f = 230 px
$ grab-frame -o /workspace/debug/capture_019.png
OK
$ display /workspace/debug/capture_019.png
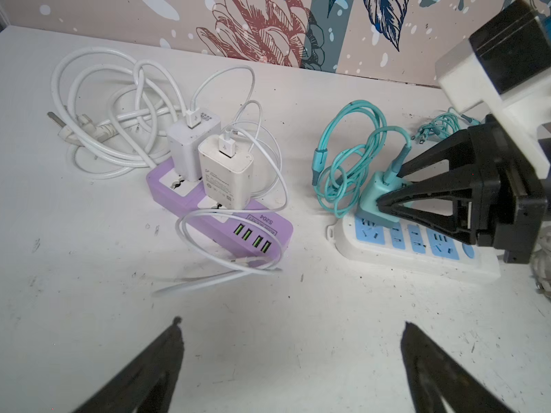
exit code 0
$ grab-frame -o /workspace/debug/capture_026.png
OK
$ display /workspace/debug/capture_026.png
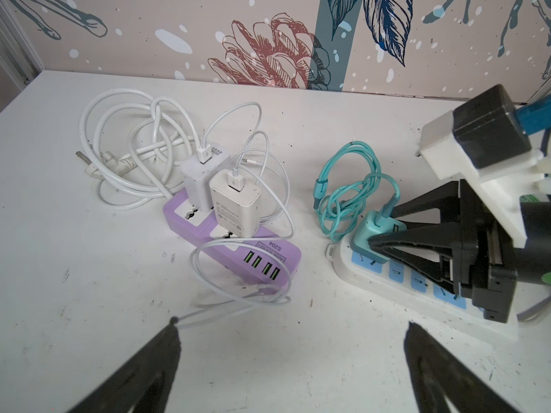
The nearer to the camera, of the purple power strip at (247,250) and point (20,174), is the purple power strip at (247,250).
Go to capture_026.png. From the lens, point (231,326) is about 23.2 cm away.
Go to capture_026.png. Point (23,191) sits 29.8 cm from the camera.
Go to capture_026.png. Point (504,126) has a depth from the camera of 11.1 cm.
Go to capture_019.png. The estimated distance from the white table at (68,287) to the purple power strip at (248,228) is 15.9 cm.
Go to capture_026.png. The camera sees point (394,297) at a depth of 24.8 cm.
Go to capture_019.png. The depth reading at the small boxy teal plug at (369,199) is 22.0 cm.
